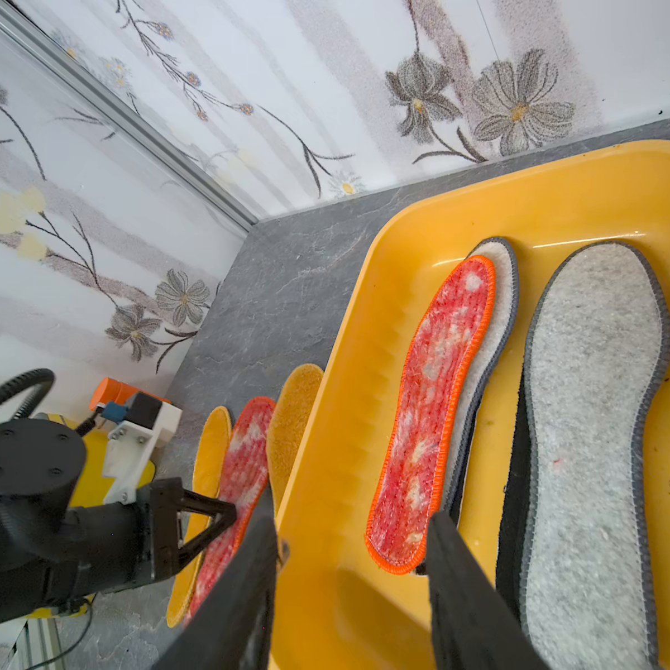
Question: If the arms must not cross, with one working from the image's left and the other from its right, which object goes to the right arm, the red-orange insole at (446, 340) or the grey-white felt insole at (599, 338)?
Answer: the grey-white felt insole

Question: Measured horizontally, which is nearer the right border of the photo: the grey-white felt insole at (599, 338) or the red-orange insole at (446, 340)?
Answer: the grey-white felt insole

